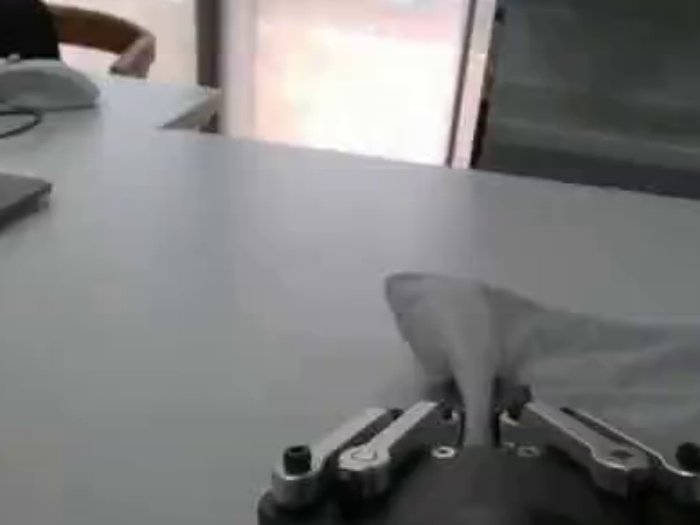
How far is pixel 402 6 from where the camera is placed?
1.552 metres

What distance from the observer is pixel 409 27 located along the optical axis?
1.571m

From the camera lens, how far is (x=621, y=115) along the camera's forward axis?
48.45 inches

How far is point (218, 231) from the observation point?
403 mm

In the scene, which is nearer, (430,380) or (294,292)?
(430,380)

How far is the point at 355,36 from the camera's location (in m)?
1.612

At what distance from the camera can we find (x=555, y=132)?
106.5cm

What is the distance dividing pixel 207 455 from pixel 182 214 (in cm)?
22.8

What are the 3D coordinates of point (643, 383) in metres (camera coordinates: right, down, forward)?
(0.142, 0.059, 0.271)

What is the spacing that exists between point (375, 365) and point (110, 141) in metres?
0.381

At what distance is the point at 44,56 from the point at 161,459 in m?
1.604

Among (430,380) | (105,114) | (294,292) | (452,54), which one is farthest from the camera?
(452,54)

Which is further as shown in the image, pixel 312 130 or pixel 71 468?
pixel 312 130

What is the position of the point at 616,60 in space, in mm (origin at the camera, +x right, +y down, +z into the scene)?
(641, -489, 1341)

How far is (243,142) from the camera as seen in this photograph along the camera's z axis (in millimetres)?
582

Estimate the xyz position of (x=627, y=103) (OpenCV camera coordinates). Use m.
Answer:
(0.676, -0.390, 1.358)

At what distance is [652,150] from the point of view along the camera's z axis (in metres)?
1.052

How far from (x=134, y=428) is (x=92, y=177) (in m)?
0.283

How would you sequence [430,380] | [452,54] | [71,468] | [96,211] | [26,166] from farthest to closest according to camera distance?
[452,54] > [26,166] > [96,211] > [430,380] > [71,468]

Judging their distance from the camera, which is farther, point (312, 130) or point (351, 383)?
point (312, 130)

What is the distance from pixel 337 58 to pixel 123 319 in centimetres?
146.8

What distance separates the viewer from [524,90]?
4.448 feet

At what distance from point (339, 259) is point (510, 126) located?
2.630 feet
